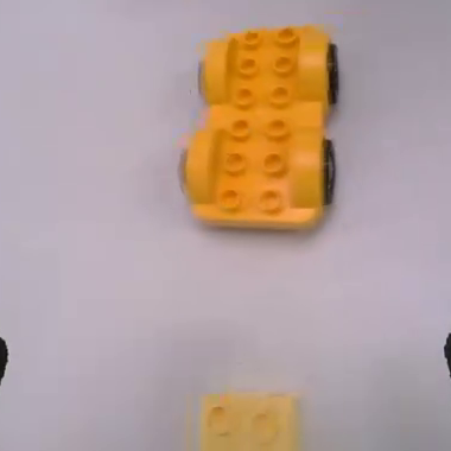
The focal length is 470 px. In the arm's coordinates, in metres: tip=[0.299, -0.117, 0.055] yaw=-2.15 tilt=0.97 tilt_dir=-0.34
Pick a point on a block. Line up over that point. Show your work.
Block: at (248, 424)
Spot straight below the gripper: (305, 369)
Offset right in the image ~ -0.016 m
Offset up in the image ~ -0.018 m
Image right, in the arm's axes = (cos(yaw), sin(yaw)) = (cos(-2.15), sin(-2.15)) = (-0.547, -0.837)
Image up, in the arm's axes = (-sin(yaw), cos(yaw)) = (0.837, -0.547)
Move = offset right * image right + offset up * image up = -0.016 * (-0.547, -0.837) + (-0.018) * (0.837, -0.547) = (-0.006, 0.023) m
Goal = tip + move = (0.299, -0.117) + (-0.006, 0.023) = (0.293, -0.094) m
Length of the move = sqrt((-0.006)**2 + 0.023**2) = 0.024 m
Lined up to begin with (within 0.02 m)? 0.024 >= 0.02, so no
